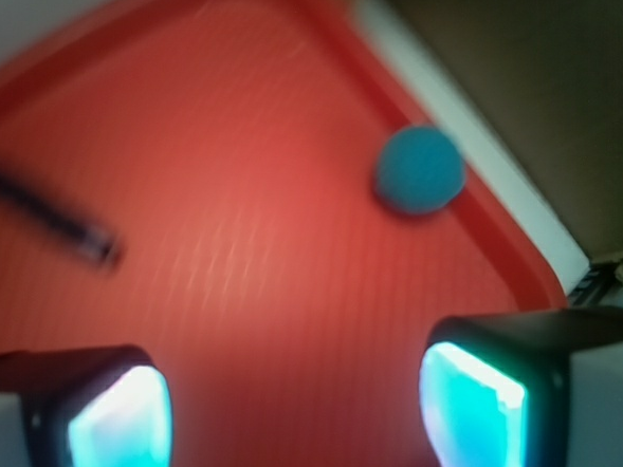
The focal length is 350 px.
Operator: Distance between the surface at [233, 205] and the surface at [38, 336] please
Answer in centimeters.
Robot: 11.0 centimeters
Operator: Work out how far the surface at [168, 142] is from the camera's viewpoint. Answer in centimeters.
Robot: 17.5 centimeters
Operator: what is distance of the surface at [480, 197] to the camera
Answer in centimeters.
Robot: 18.5 centimeters
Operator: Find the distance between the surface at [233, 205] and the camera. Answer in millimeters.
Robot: 175 millimeters
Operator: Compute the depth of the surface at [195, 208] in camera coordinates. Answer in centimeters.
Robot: 17.1 centimeters
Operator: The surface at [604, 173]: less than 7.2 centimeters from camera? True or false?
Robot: false
